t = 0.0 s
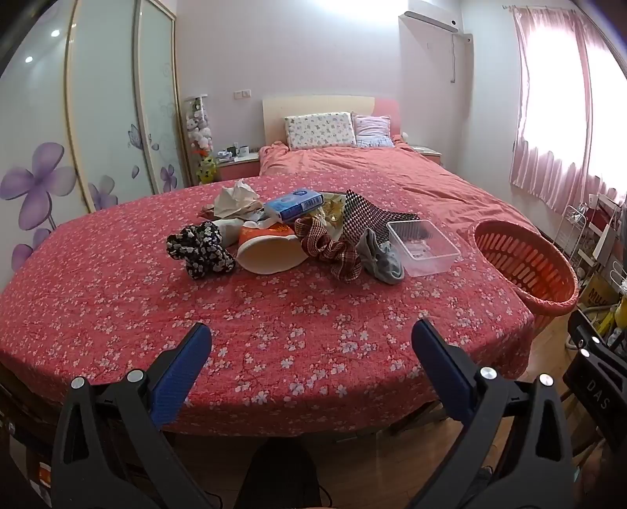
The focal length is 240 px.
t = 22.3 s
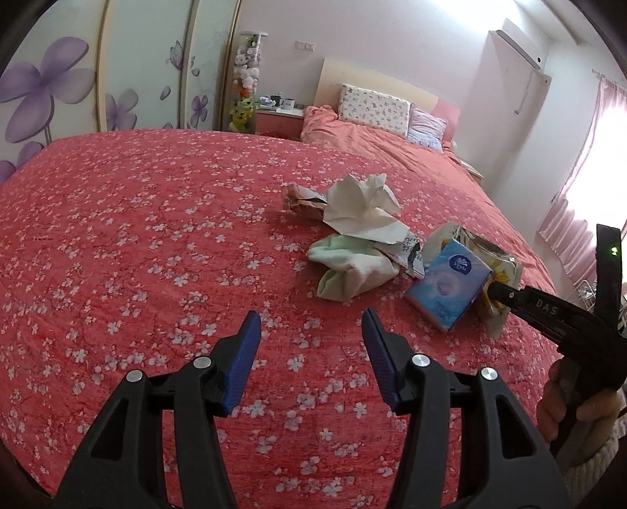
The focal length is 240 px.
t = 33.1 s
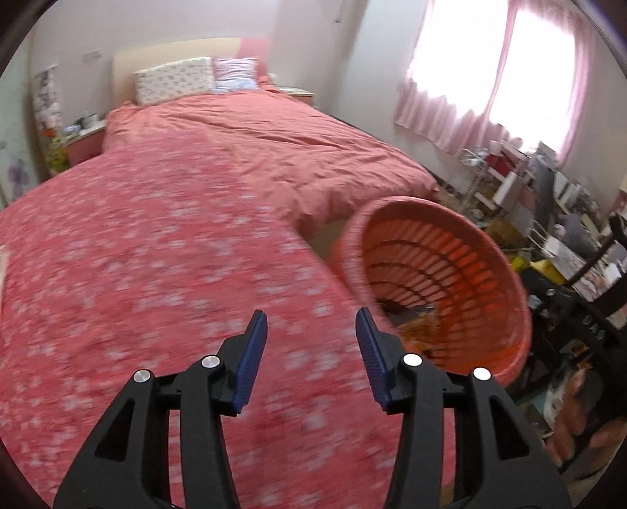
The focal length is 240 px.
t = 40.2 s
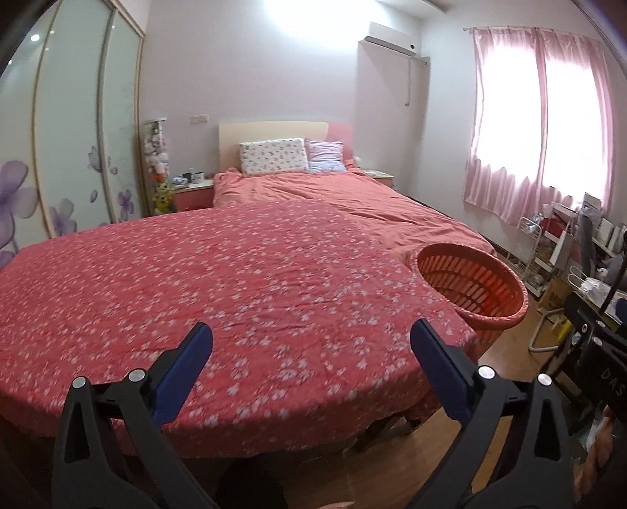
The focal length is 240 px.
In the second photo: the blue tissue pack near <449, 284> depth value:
18 centimeters
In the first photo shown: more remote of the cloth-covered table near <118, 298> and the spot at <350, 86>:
the spot at <350, 86>
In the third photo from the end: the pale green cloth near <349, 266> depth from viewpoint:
16 centimeters
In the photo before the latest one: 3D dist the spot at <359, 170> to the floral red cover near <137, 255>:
85 centimeters
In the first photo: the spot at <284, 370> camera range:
19 centimeters
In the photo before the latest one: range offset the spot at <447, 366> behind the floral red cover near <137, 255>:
15 centimeters
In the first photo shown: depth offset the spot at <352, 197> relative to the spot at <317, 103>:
-178 centimeters
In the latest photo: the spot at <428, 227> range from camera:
127 centimeters
